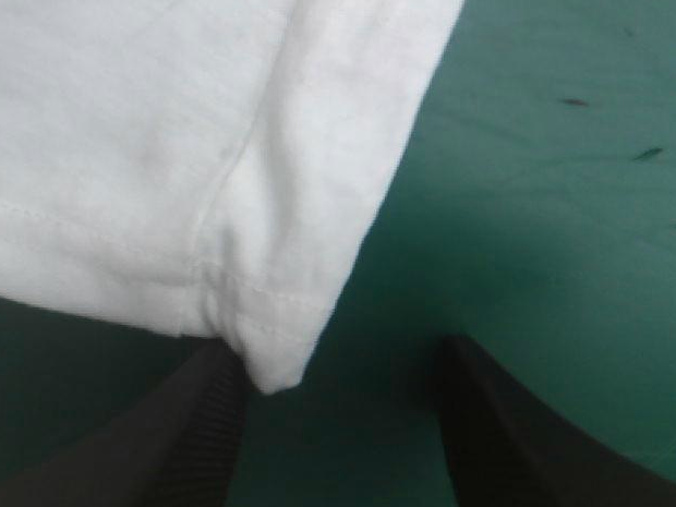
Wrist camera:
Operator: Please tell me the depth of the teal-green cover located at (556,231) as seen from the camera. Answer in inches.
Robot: approximately 4.3in
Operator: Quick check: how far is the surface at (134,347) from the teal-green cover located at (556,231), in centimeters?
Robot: approximately 9.2cm
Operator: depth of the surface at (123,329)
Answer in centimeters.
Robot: approximately 11.7cm
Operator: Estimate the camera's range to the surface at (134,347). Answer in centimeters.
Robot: approximately 11.9cm
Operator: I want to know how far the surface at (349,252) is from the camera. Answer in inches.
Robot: approximately 4.2in
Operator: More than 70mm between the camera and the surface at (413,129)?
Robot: yes
